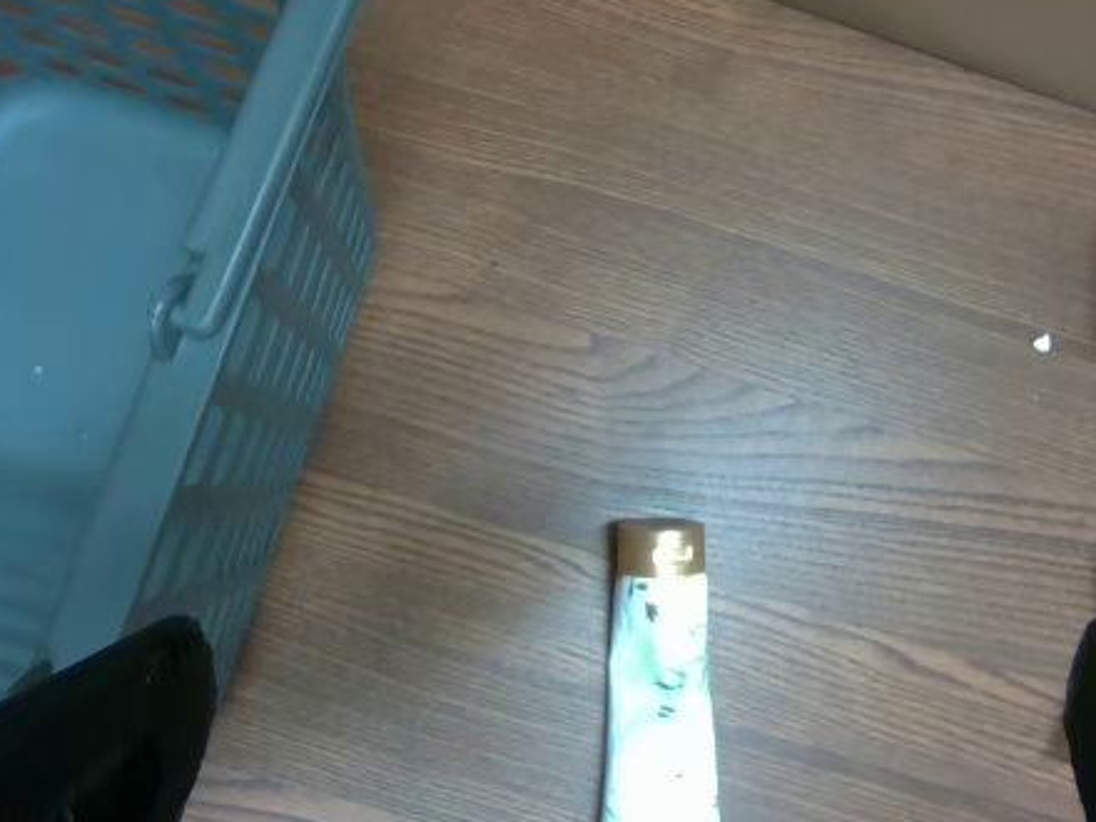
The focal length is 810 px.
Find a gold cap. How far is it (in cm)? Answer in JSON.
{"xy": [656, 546], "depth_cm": 43.0}
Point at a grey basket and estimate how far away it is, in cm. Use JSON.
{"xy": [103, 203], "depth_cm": 45.8}
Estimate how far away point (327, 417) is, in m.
0.455
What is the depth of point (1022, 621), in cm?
49.0
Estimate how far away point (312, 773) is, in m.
0.427
